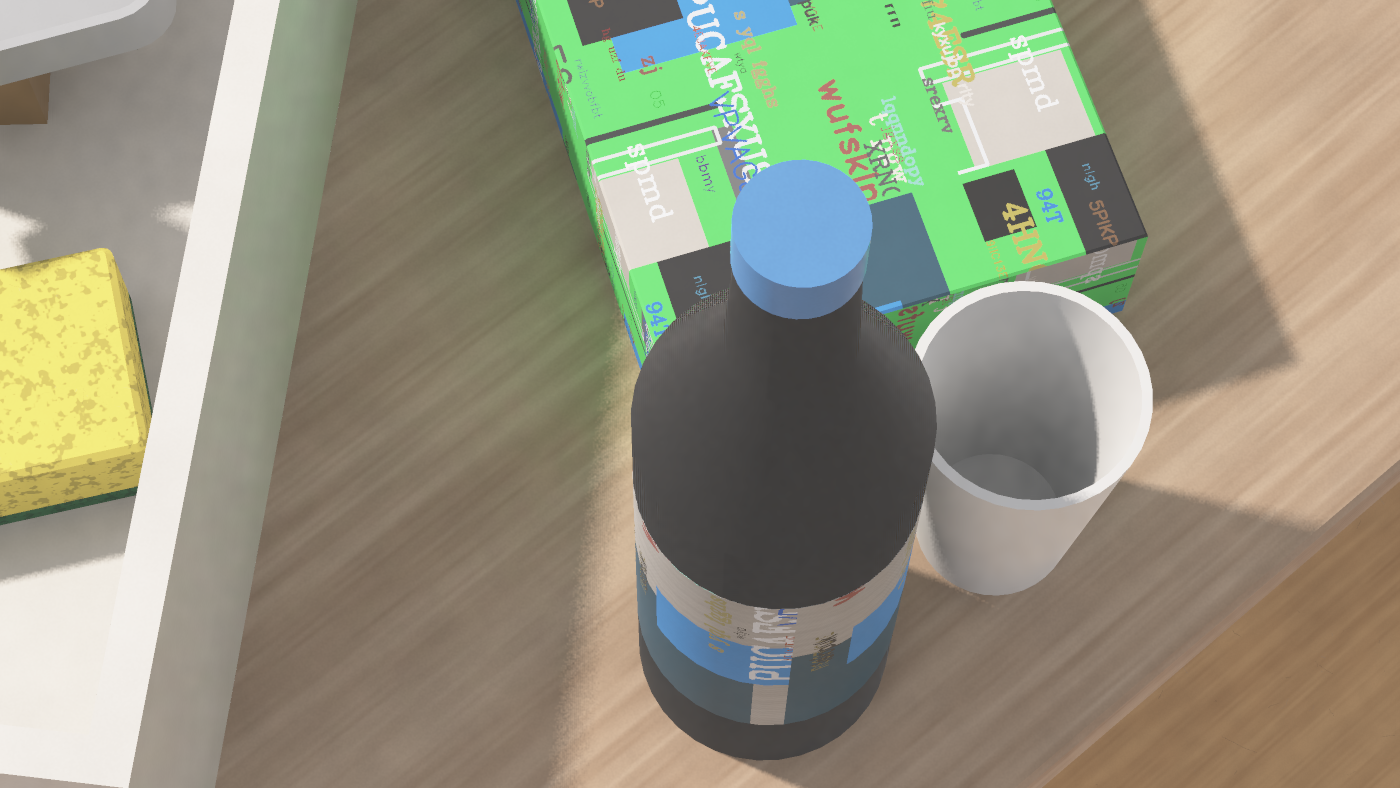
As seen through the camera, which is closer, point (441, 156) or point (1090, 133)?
point (1090, 133)

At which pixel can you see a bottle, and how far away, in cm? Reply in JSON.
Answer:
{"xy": [778, 479], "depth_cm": 71.5}

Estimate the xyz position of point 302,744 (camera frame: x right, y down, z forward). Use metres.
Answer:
(-0.119, 0.105, 0.910)

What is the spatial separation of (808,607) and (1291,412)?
0.246 metres

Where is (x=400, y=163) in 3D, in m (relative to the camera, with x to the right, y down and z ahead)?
(-0.097, -0.075, 0.982)

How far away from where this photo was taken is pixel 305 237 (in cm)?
95.5

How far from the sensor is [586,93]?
0.926 metres

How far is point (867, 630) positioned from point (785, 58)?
0.664ft

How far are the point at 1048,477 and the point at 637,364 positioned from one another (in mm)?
134

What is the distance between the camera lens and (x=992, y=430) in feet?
3.042

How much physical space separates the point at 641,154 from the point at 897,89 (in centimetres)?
8.1

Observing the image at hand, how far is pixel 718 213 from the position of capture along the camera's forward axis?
35.90 inches

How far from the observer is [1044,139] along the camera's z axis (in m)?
0.922

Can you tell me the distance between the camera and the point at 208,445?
837 mm

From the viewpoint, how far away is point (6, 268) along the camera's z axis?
3.034 feet

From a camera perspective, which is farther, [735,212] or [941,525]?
[941,525]

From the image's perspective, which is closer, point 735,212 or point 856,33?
point 735,212

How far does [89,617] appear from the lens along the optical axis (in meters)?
0.921
